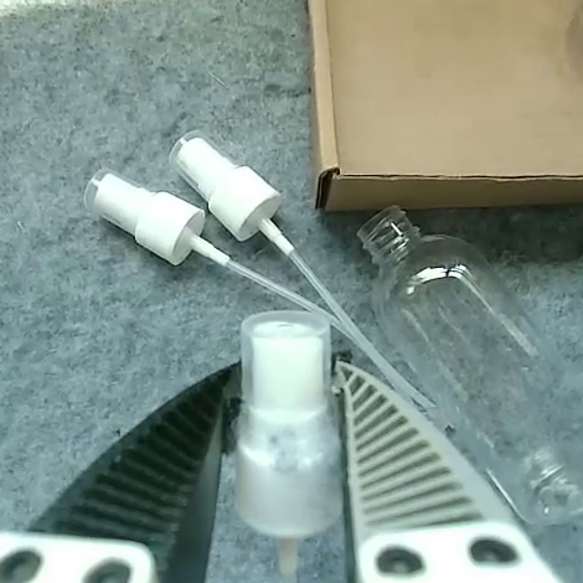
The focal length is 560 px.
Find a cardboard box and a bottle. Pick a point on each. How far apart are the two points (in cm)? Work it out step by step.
Cardboard box: at (452, 102), depth ≈ 21.9 cm
Bottle: at (529, 421), depth ≈ 20.5 cm
Gap in the image plane ≈ 12.3 cm
Depth gap = 21.9 − 20.5 = 1.4 cm
Total distance = √(gap in the image plane² + depth gap²) = √(12.3² + 1.4²) = 12.4 cm
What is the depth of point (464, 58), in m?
0.221
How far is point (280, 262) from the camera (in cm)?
21.7
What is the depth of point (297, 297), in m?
0.213
